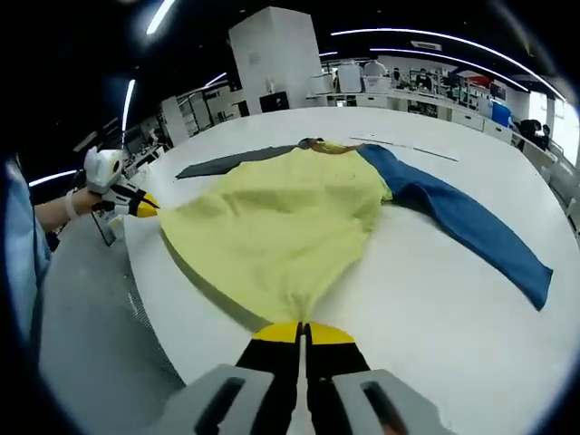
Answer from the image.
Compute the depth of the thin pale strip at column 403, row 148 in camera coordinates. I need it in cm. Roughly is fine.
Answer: 37cm
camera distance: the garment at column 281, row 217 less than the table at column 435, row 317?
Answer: no
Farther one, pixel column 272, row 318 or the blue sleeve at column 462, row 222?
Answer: the blue sleeve at column 462, row 222
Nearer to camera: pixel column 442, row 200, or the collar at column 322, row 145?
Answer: pixel column 442, row 200
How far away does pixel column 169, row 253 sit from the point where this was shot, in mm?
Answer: 244mm
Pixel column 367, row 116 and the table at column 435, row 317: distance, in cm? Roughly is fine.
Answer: 80cm
